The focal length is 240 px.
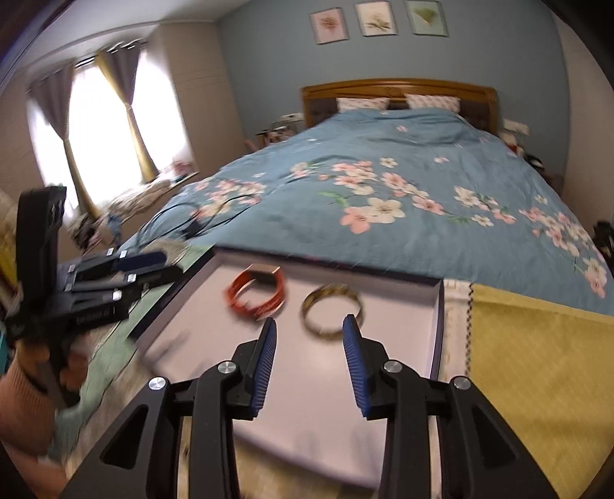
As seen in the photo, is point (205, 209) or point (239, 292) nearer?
point (239, 292)

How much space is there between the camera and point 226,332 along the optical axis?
0.236 metres

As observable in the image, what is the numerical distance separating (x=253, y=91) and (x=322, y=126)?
1.310 meters

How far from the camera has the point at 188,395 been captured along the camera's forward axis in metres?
0.066

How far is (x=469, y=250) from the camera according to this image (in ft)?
1.184

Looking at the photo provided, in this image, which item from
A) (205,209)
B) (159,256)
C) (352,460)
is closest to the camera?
(352,460)

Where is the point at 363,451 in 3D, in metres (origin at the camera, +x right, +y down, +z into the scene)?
(0.040, 0.133, 0.127)

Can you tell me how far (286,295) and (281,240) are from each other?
23.8cm

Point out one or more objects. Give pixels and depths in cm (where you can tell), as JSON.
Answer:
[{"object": "wooden headboard", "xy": [399, 90], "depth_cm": 145.6}, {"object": "wide bed", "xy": [403, 184], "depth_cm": 62.4}, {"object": "curtained window", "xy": [103, 127]}]

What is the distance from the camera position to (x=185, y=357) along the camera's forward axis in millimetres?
216

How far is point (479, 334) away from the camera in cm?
17.3

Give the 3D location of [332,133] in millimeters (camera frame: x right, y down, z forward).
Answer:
(160, -875, 1375)

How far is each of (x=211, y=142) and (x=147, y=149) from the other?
730mm

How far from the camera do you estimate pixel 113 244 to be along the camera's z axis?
150.5cm

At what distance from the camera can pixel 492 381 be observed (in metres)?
0.136

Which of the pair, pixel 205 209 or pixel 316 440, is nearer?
pixel 316 440

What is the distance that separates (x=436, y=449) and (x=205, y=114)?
2853 millimetres

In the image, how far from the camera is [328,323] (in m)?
0.223
